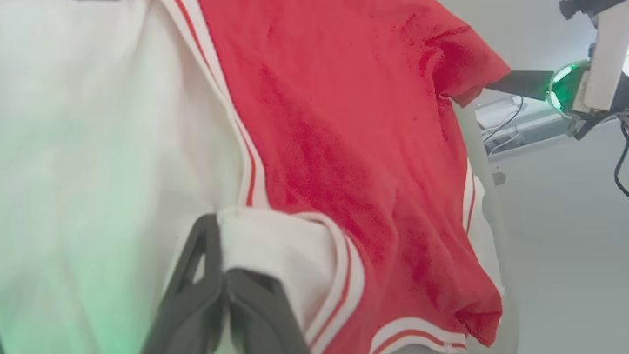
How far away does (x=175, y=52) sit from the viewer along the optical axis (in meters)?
0.112

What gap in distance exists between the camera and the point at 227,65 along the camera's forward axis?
128 mm

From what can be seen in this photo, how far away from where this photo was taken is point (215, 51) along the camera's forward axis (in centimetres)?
12.3

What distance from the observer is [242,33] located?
0.139 meters

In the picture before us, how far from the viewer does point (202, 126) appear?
117 millimetres

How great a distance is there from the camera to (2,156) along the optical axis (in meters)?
0.082

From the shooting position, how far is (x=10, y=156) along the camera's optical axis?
0.082 meters

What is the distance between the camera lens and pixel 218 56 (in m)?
0.125

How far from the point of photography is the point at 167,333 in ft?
0.218

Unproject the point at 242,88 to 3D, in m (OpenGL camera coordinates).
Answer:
(-0.023, 0.029, -0.135)
